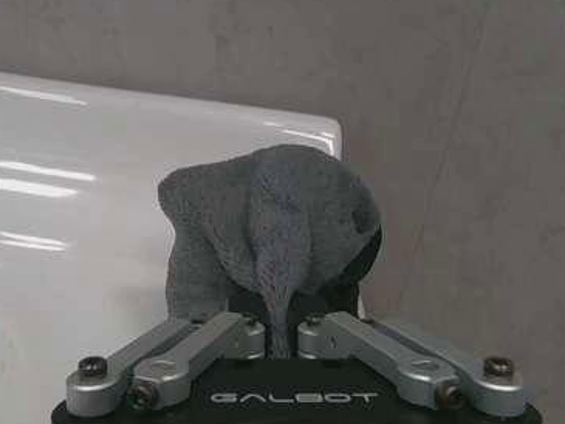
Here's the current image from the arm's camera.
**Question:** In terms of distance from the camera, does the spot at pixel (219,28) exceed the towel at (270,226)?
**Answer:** Yes.

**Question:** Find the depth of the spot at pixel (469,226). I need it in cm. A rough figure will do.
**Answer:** 44cm from the camera.

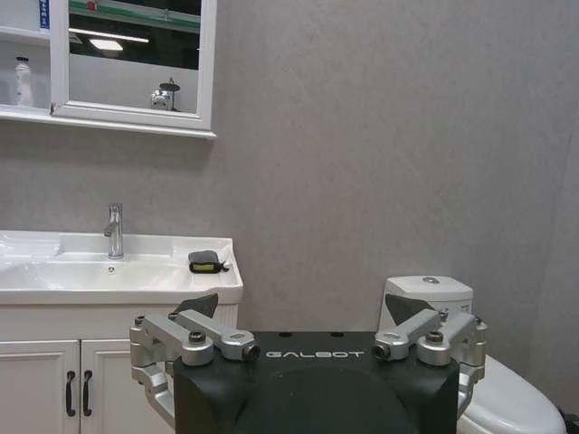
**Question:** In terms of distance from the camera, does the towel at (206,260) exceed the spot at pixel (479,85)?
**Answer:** No.

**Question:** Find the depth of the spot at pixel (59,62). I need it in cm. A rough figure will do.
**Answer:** 105cm from the camera.

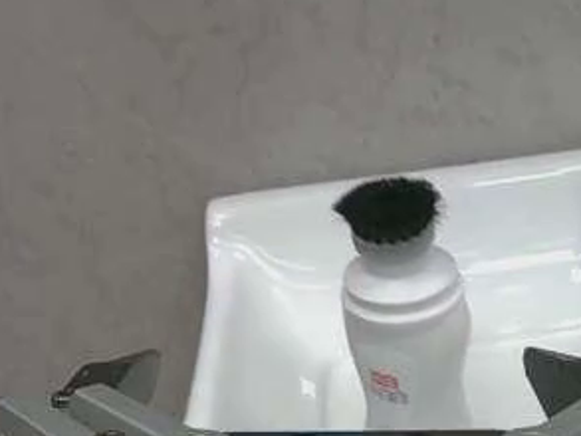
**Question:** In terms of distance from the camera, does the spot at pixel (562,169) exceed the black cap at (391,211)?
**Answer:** Yes.

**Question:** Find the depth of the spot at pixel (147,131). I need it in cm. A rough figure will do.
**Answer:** 45cm from the camera.

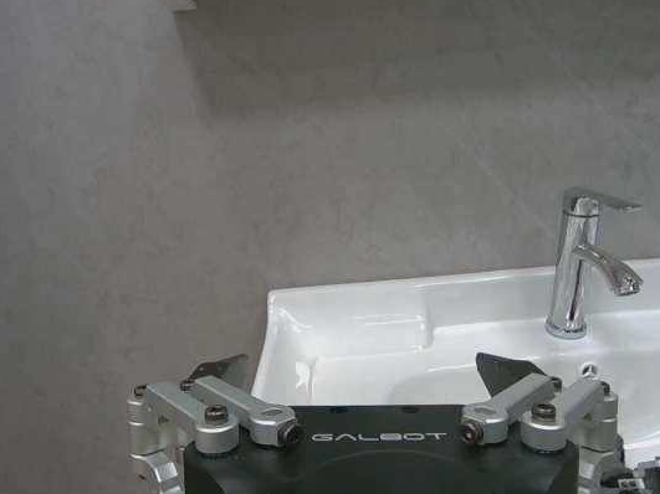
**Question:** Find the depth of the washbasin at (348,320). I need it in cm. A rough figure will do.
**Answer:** 65cm from the camera.

